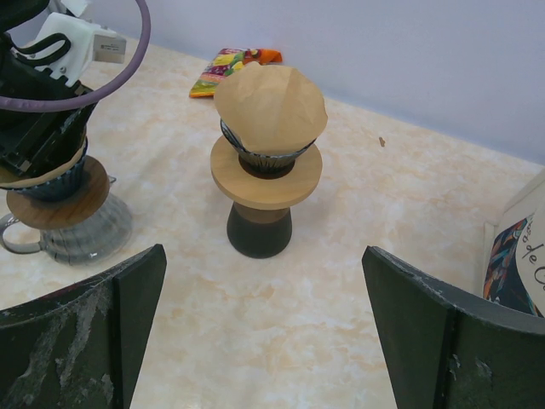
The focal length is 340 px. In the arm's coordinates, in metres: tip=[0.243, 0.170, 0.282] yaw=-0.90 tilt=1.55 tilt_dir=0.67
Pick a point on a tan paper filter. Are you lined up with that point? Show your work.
Tan paper filter: pixel (271, 106)
Going straight down, the gripper lands at: (249, 382)
Error right in the picture: about 0.007 m
Error up in the picture: about 0.183 m
Picture right, in the arm's axes = (cos(yaw), sin(yaw)) = (cos(-0.90), sin(-0.90)) = (0.622, -0.783)
Picture up, in the arm's axes = (-sin(yaw), cos(yaw)) = (0.783, 0.622)
Move = error right * picture right + error up * picture up = 0.007 * (0.622, -0.783) + 0.183 * (0.783, 0.622) = (0.148, 0.108) m
Target = tip + move = (0.243, 0.170) + (0.148, 0.108) = (0.391, 0.278) m
Length of the move = sqrt(0.148^2 + 0.108^2) = 0.183 m
Lined up (within 0.02 m)? 0.183 >= 0.02, so no
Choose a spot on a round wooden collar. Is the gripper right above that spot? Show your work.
Round wooden collar: pixel (254, 192)
Going straight down, the gripper lands at: (249, 382)
Error right in the picture: about -0.004 m
Error up in the picture: about 0.141 m
Picture right, in the arm's axes = (cos(yaw), sin(yaw)) = (cos(-0.90), sin(-0.90)) = (0.622, -0.783)
Picture up, in the arm's axes = (-sin(yaw), cos(yaw)) = (0.783, 0.622)
Move = error right * picture right + error up * picture up = -0.004 * (0.622, -0.783) + 0.141 * (0.783, 0.622) = (0.108, 0.091) m
Target = tip + move = (0.243, 0.170) + (0.108, 0.091) = (0.351, 0.261) m
Length of the move = sqrt(0.108^2 + 0.091^2) = 0.141 m
Lined up (within 0.02 m)? 0.141 >= 0.02, so no
